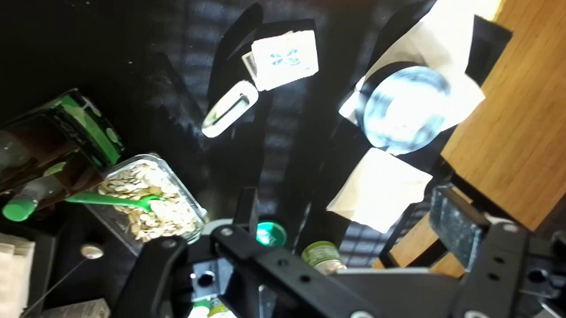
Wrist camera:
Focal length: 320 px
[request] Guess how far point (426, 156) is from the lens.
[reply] approximately 0.655 metres
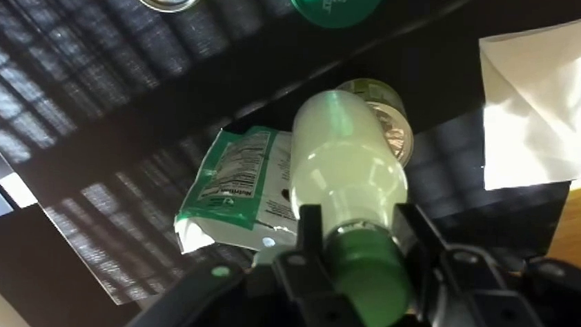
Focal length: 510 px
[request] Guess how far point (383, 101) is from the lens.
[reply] approximately 0.453 metres
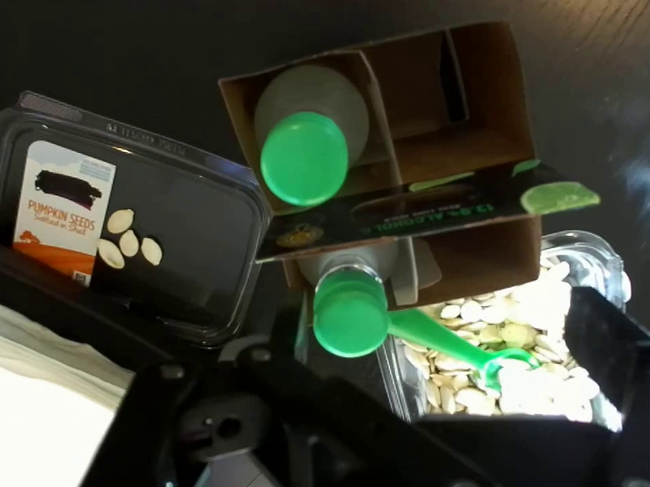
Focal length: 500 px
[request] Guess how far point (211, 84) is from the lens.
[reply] approximately 0.295 metres
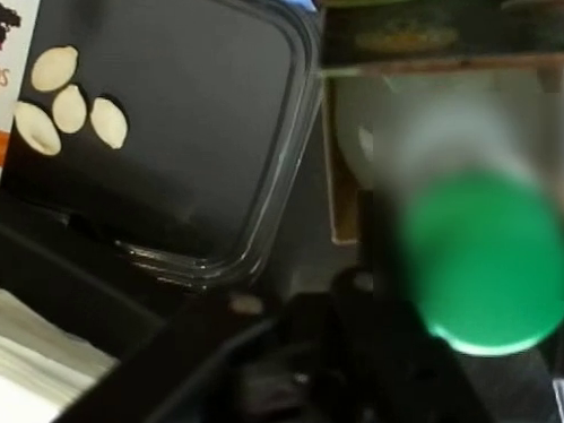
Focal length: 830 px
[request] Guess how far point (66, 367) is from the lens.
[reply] approximately 0.257 metres
